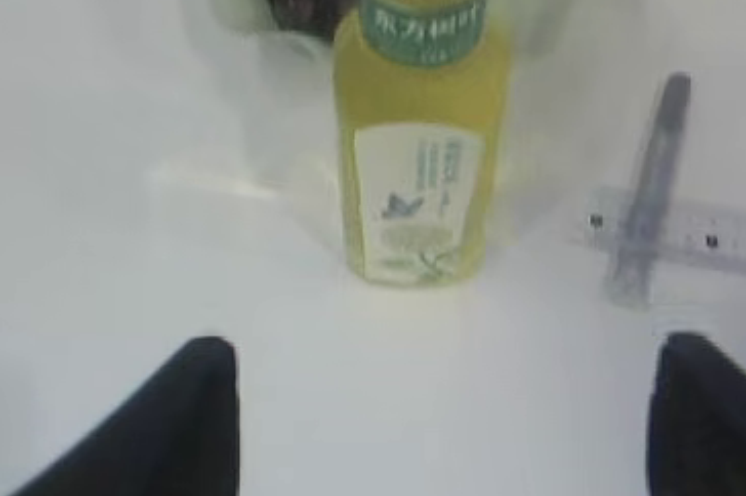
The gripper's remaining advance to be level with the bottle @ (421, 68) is 21.0 cm.
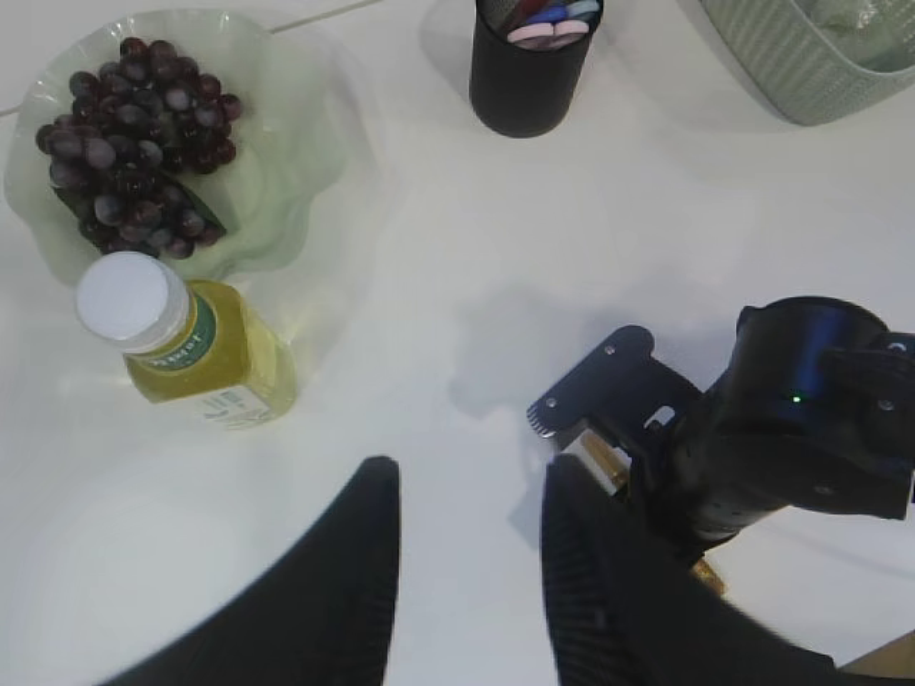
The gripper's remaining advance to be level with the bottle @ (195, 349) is 20.0 cm.
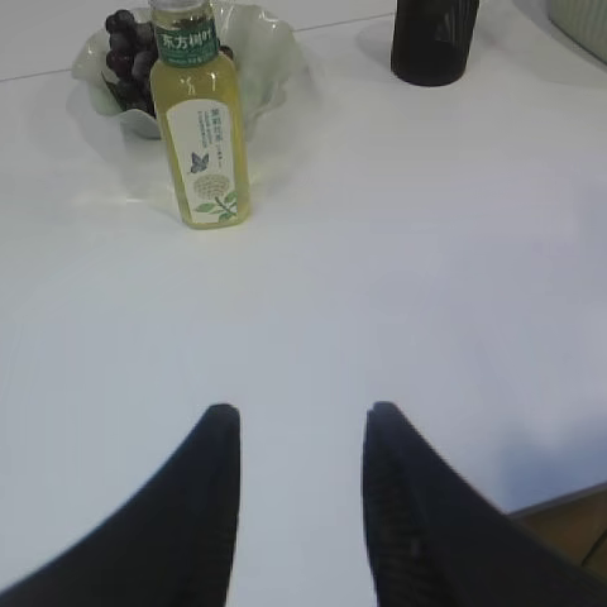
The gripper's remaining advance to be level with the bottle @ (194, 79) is 34.4 cm.
